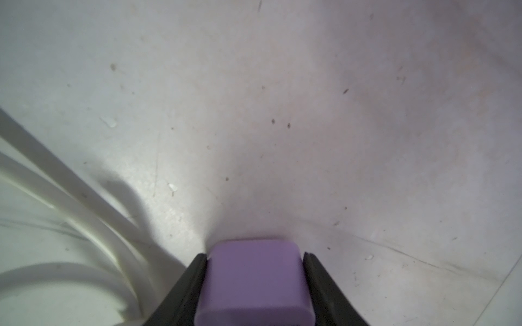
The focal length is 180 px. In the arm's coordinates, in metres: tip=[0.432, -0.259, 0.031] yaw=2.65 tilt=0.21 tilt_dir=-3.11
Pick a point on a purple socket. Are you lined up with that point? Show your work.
Purple socket: pixel (254, 282)
Spot straight below the gripper: (257, 264)
Offset right in the picture ≈ -0.005 m
Offset up in the picture ≈ 0.009 m (as if seen from straight overhead; perspective puts the point's pixel below the landing spot)
Picture right, in the arm's axes = (cos(yaw), sin(yaw)) = (cos(2.65), sin(2.65)) = (-0.882, 0.472)
Picture up, in the arm's axes = (-sin(yaw), cos(yaw)) = (-0.472, -0.882)
Move = offset right × picture right + offset up × picture up = -0.005 × (-0.882, 0.472) + 0.009 × (-0.472, -0.882) = (0.000, -0.010) m
Goal = tip + move = (0.432, -0.259) + (0.000, -0.010) = (0.432, -0.269) m
Length of the move = √(0.000² + (-0.010)²) = 0.010 m
Lined up (within 0.02 m)? 0.010 < 0.02, so yes
